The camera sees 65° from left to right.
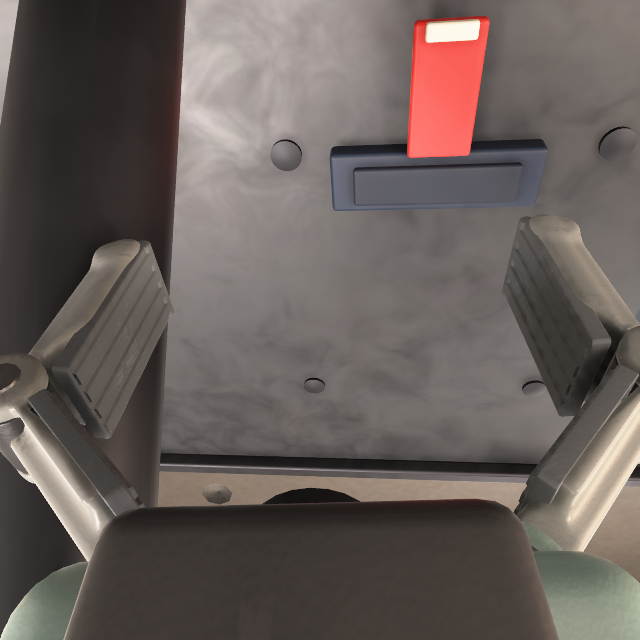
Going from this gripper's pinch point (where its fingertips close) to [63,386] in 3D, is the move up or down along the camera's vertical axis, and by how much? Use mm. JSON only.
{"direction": "down", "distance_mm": 29}

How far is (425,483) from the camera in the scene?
2440mm

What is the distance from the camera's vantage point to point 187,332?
0.62 meters

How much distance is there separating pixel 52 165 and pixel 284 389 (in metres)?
0.56

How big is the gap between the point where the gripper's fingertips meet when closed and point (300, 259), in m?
0.40

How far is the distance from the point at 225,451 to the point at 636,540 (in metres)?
2.79

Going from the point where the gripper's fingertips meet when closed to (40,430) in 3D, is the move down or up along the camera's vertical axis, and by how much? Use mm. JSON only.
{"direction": "down", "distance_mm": 34}

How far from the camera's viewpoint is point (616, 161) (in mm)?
431

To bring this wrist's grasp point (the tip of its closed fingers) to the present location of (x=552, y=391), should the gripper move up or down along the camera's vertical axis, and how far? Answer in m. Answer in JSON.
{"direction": "down", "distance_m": 0.031}

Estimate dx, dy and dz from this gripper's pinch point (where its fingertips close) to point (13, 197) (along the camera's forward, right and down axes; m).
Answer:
(0.005, -0.088, -0.019)

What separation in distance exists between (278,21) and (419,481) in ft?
7.69

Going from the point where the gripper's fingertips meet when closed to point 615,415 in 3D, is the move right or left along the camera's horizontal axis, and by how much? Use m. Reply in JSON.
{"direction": "right", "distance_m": 0.046}

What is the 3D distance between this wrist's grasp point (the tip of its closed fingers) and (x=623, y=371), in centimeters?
7.4

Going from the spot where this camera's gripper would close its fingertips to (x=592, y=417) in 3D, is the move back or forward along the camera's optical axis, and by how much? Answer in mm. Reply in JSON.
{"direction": "back", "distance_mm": 54}

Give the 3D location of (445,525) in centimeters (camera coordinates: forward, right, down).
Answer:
(3.5, 0.9, 1.4)

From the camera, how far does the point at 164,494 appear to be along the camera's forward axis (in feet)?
8.95

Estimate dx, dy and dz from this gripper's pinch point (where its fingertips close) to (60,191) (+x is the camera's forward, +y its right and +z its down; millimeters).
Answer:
(5, -75, -21)

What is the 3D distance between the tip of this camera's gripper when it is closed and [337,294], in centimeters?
42.2

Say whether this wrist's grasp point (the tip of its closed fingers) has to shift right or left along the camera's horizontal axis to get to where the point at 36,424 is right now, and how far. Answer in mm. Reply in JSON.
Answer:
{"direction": "left", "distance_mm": 51}

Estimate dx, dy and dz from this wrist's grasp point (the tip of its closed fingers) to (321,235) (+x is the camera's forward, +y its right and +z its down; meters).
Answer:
(0.370, -0.001, -0.070)
